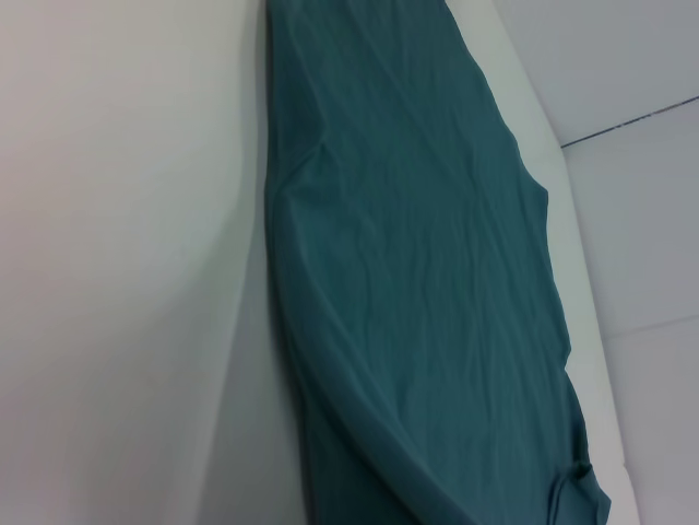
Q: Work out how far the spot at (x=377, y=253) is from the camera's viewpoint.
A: I'd say 35.5 centimeters.
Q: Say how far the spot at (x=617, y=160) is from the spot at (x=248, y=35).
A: About 96.1 centimeters, straight-line.
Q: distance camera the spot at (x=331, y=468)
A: 25.7 centimeters from the camera.
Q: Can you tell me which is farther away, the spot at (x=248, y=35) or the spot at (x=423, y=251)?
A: It's the spot at (x=423, y=251).
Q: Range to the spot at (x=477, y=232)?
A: I'd say 55.3 centimeters.
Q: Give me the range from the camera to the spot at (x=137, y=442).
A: Estimated at 18.6 centimeters.
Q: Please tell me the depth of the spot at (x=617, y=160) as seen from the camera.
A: It's roughly 112.4 centimeters from the lens.
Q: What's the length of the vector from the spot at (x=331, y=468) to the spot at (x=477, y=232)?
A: 33.6 centimeters
